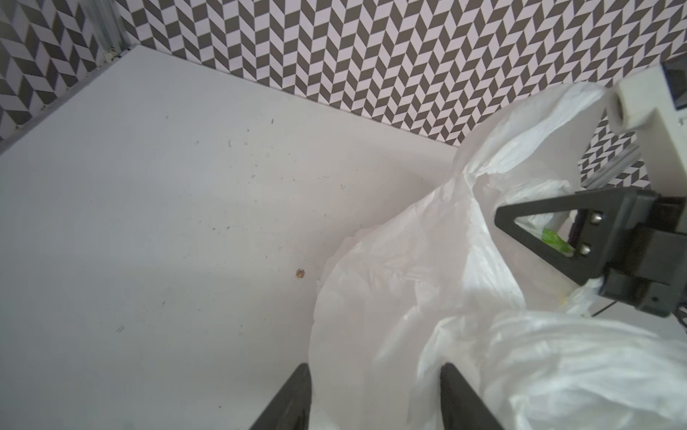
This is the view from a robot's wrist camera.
What's the camera's distance to pixel x=86, y=217? Use mm. Reply in plain English.
It's roughly 290 mm from the lens.
Pixel x=652, y=109: less than 100 mm from camera?
No
How far is pixel x=448, y=153 from me, looking through this camera? Use mm. Reply in plain English.
About 586 mm.
Which is nearer to the camera, would you say: pixel x=157, y=198 or pixel x=623, y=373? Reply in plain English.
Pixel x=623, y=373 is nearer the lens.
Pixel x=278, y=255 farther than pixel x=604, y=263 by? Use mm. Reply in plain English.
Close to 168 mm.
How far is pixel x=604, y=263 away from pixel x=623, y=373? Use mm. Reply in plain English.
Estimated: 99 mm.
need distance pixel x=652, y=109 to pixel x=157, y=198
Use mm. Reply in plain English.
approx 457 mm
